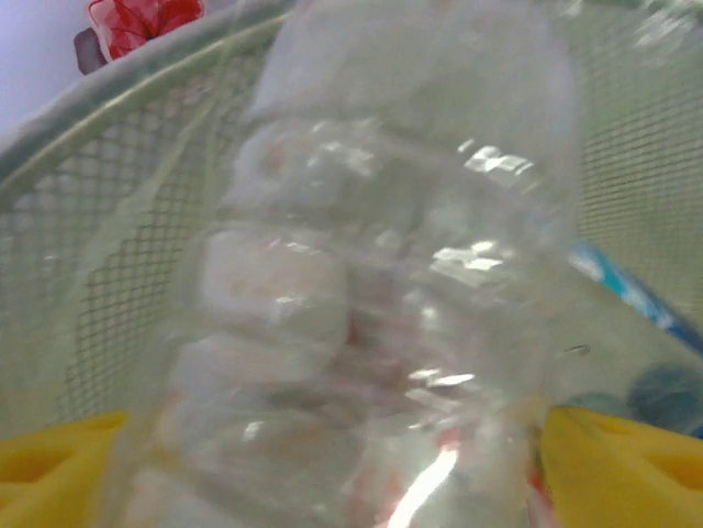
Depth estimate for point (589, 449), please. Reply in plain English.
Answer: Point (589, 449) appears at a camera distance of 0.074 meters.
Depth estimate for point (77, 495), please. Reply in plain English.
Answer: Point (77, 495) appears at a camera distance of 0.063 meters.
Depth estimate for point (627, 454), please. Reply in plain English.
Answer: Point (627, 454) appears at a camera distance of 0.067 meters.
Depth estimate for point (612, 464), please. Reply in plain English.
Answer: Point (612, 464) appears at a camera distance of 0.068 meters.
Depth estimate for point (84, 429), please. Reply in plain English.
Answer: Point (84, 429) appears at a camera distance of 0.076 meters.
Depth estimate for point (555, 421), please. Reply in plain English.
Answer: Point (555, 421) appears at a camera distance of 0.086 meters.
